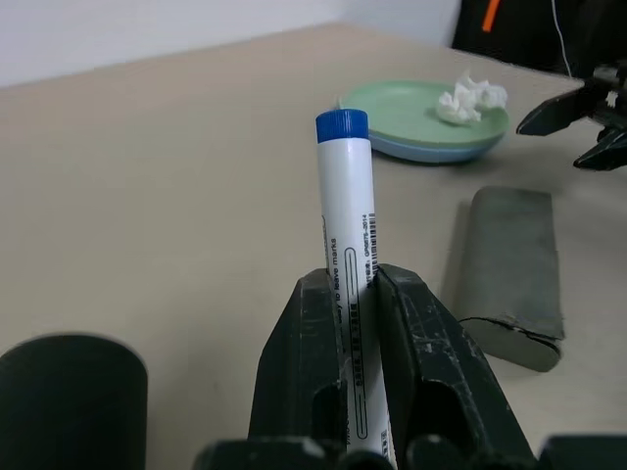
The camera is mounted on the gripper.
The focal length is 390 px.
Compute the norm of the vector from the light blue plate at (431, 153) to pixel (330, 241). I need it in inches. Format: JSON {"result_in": 11.8}
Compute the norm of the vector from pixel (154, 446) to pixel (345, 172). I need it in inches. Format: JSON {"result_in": 6.1}
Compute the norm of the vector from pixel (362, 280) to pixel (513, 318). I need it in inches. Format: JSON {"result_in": 5.9}
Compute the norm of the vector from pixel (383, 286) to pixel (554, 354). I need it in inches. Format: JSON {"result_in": 6.3}
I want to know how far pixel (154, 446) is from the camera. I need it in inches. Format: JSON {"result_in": 6.7}
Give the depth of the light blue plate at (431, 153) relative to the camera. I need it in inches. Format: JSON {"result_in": 14.3}
